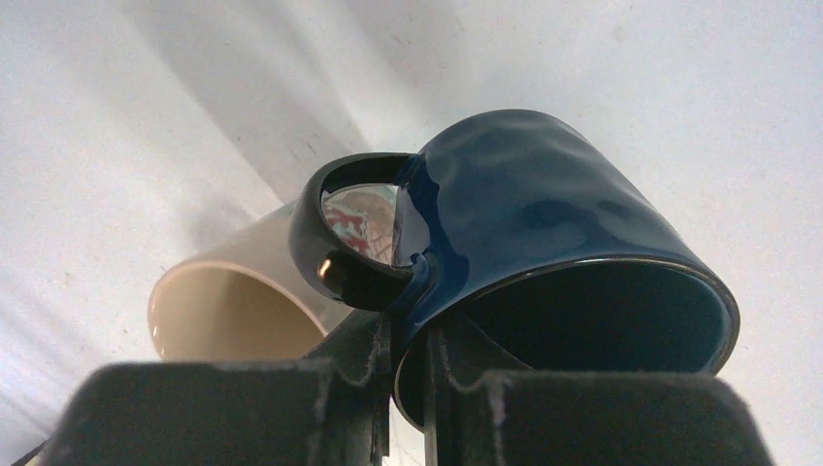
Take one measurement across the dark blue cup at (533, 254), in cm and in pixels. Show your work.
Real size ~ 9.1 cm
Opposite edges: (323, 292), (672, 229)
Size in the image = sqrt((672 - 323)**2 + (292 - 229)**2) = 355 px
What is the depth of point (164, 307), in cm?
17.6
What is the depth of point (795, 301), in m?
0.249
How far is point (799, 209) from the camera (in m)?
0.227
